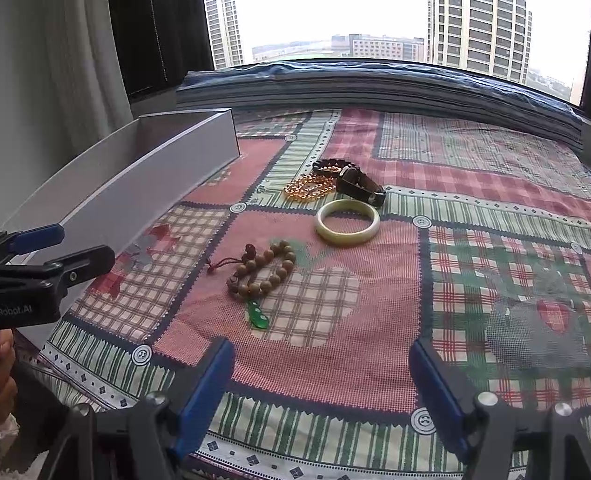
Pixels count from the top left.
Operator: Would you say the patchwork cloth seen at <488, 229> sits under 70 centimetres away from the camera? Yes or no?
Robot: yes
Operator: Which is the far one, point <269, 154> or point <372, 271>?
Robot: point <269, 154>
Operator: ok so point <182, 308> and point <303, 363>, which one is further away from the camera in this shot
Robot: point <182, 308>
Operator: How far are the patchwork cloth seen at <488, 229> and point <269, 154> from each other in centimetres? Round it. Spell it out.
Robot: thirty-nine centimetres
Operator: Camera distance of point <546, 400> in centimetres? Round it. Spell it out.
Robot: fourteen centimetres
Operator: Point <331, 320> closer than point <183, 206>? Yes or no?
Robot: yes
